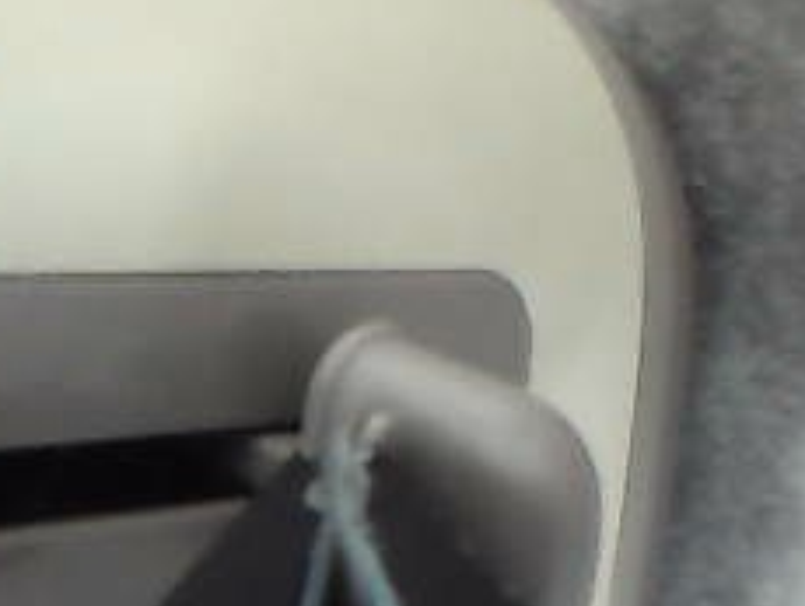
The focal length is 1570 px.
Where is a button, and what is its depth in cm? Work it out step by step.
Position in the image: (449, 439)
Edge pixels: (327, 355), (600, 557)
Span in pixels = √((600 - 327)² + (557 - 355)²) = 340 px
Physical span ≈ 3.0 cm
Distance from the camera = focal length · physical span / span in pixels = 1570 · 3.0 / 340 = 13.9 cm
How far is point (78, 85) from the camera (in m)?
0.131
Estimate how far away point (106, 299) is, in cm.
12.8
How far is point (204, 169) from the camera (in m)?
0.136
